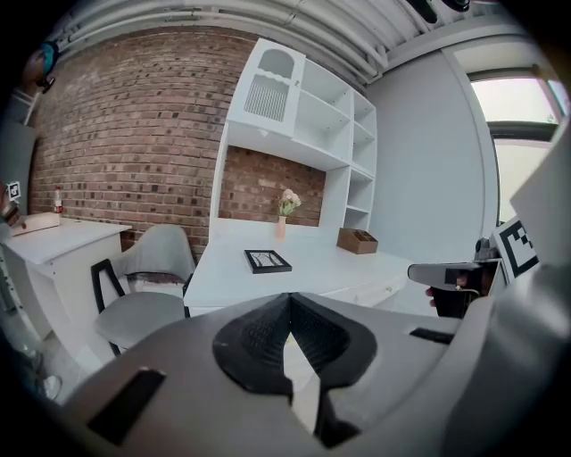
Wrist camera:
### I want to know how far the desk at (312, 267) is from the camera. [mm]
roughly 431 mm

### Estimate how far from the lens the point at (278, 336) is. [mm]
roughly 83 mm

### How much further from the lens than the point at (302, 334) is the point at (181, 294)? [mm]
roughly 577 mm

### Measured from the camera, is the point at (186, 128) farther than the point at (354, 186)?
no

